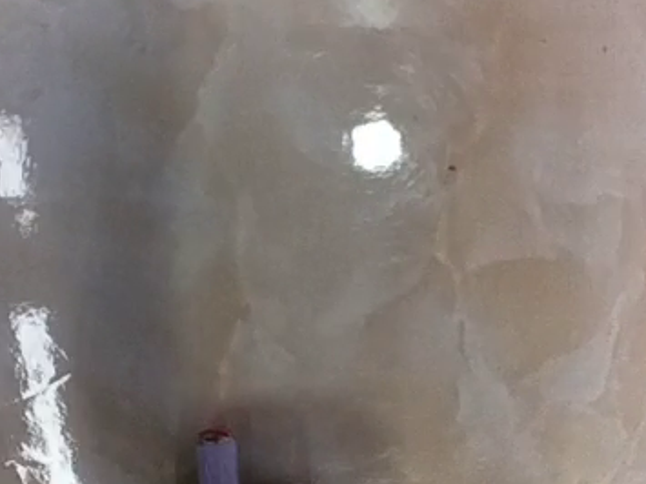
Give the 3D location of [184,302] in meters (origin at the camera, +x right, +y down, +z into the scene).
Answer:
(-0.020, 0.009, 0.090)

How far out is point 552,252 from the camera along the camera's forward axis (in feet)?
0.32

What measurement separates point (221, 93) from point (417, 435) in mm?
62

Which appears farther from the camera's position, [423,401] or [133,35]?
[423,401]

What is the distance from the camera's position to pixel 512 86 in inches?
3.57

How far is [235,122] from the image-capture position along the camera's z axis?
0.281 feet

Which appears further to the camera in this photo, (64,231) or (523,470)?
(523,470)

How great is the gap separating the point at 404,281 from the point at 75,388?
0.05 metres

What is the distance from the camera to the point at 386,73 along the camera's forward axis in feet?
0.29

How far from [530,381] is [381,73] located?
0.06 metres

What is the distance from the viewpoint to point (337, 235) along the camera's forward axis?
0.300 ft

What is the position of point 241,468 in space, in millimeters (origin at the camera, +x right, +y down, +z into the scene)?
(-12, 36, 98)

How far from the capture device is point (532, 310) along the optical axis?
100mm

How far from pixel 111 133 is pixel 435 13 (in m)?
0.05

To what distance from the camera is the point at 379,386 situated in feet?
0.32

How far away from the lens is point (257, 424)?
97 mm

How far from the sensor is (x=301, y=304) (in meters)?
0.09

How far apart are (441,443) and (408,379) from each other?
0.047ft

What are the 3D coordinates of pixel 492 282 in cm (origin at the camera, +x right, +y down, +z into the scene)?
(2.6, 0.6, 9.7)
